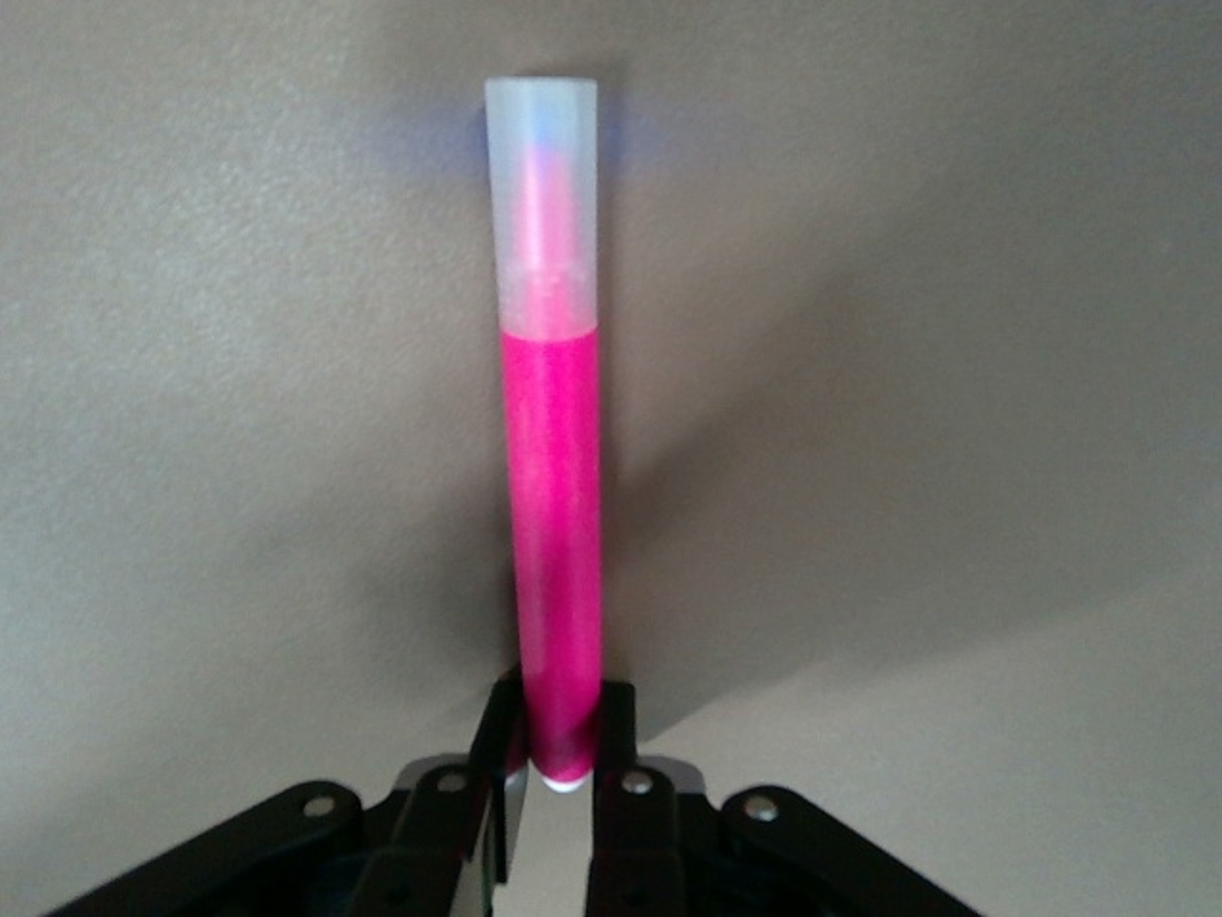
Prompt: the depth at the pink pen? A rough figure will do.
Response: Roughly 92 millimeters

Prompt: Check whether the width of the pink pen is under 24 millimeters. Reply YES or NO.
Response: YES

